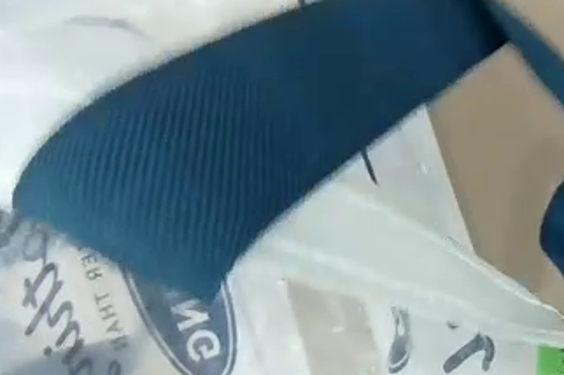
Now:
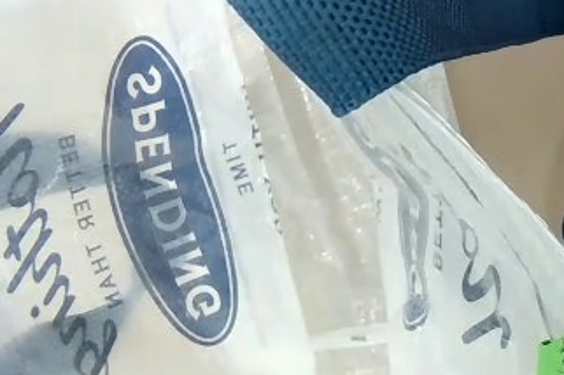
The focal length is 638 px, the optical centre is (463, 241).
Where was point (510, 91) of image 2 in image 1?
[481, 135]
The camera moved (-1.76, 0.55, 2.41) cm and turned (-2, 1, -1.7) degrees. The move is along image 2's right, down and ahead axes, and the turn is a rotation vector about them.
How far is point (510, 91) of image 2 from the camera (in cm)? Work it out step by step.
Same point in image 1: (481, 135)
Lens distortion: small
Without the rotation = (481, 135) rotated by (2, -1, 1.7) degrees = (473, 112)
Disparity in x = 473 - 510 = -37 px
Pixels from centre = 473 - 463 = 10 px
Depth = (focal length × move right - pixels from centre × move ahead) / disparity = (638 × (-1.76) - 10 × 2.41) / (-37) = (-1122.88 - 24.1) / (-37) = -1146.98 / (-37) = 31.0 cm
